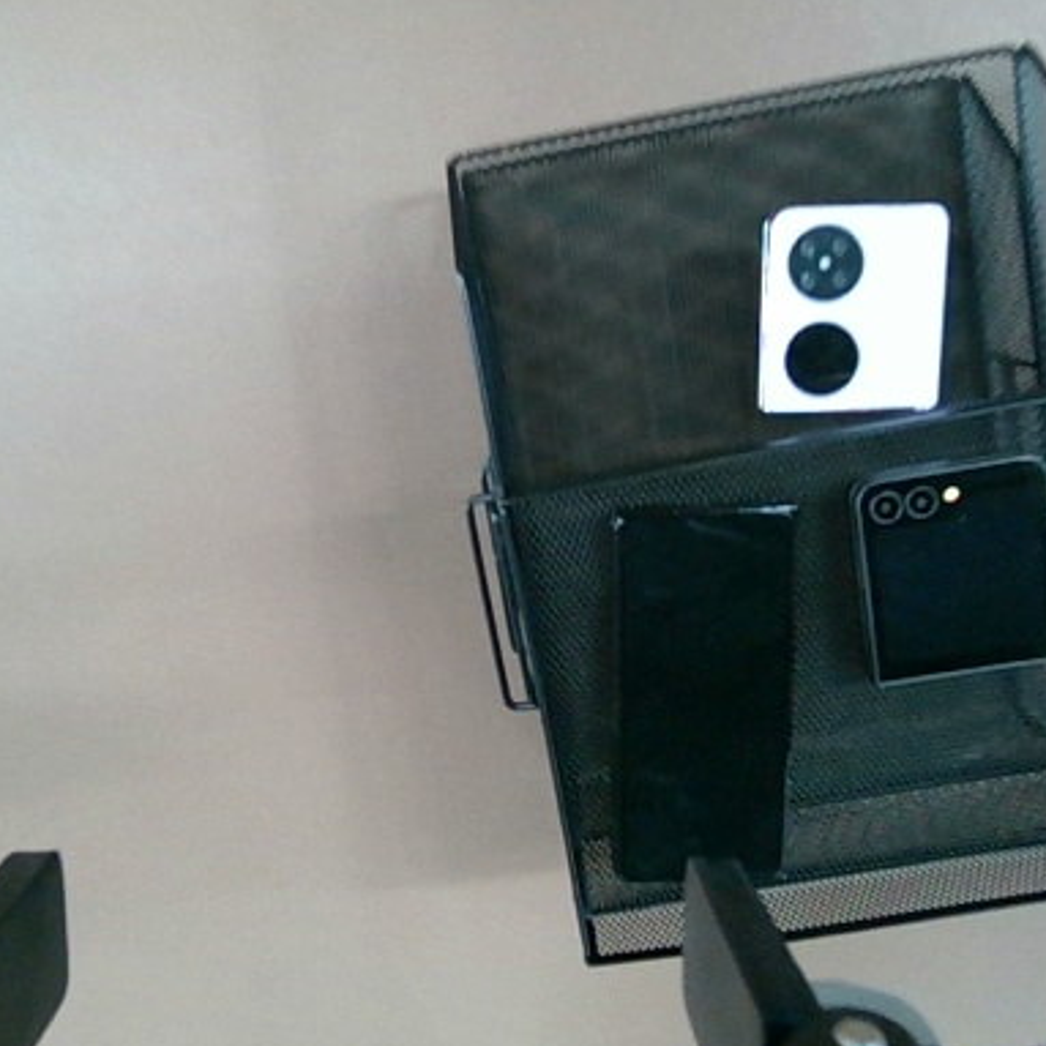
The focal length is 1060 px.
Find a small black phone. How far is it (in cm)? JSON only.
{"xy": [954, 539], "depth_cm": 39.8}
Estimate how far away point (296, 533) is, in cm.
55.7
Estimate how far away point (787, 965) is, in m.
0.120
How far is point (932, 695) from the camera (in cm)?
54.8
